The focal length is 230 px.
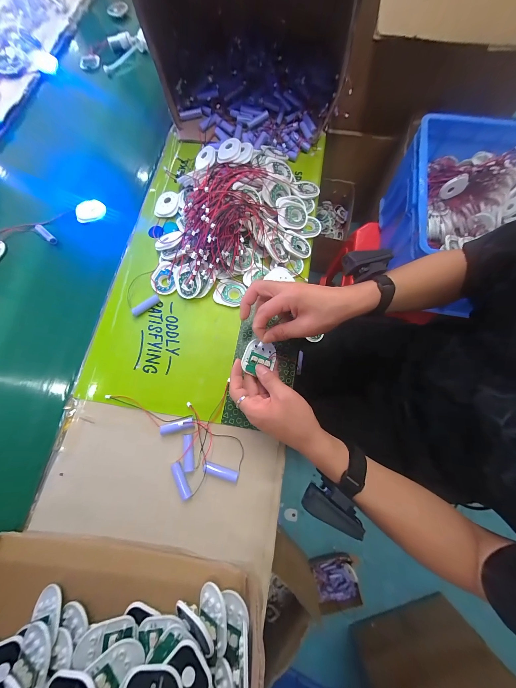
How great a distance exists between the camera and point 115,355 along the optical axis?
377 millimetres

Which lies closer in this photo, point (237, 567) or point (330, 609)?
point (237, 567)

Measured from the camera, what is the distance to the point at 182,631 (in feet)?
0.85

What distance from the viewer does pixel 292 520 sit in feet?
3.13

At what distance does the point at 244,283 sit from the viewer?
40.4 cm

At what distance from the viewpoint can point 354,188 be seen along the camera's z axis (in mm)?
1151

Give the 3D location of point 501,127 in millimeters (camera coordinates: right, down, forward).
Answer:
(584, -519, 551)

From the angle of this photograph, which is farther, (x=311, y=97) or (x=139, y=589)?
(x=311, y=97)

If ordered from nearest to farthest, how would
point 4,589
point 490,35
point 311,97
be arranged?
point 4,589, point 311,97, point 490,35

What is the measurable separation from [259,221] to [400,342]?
33.4 centimetres

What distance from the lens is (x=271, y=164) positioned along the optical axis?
436 millimetres

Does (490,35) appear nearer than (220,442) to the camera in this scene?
No

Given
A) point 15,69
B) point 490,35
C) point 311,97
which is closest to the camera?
point 311,97

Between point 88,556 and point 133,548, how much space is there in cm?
5.6

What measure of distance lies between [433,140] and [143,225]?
0.74 m

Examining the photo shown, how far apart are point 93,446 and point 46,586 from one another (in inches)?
6.30

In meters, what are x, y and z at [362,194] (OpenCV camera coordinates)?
(0.537, -0.768, 1.181)

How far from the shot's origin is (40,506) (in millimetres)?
317

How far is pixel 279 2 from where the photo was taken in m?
0.51

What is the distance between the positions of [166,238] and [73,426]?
0.35 meters

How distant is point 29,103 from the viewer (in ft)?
2.08

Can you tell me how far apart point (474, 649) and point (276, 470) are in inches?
49.65

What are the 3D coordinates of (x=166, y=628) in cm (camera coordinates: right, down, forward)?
(-10.3, 32.3, 26.1)
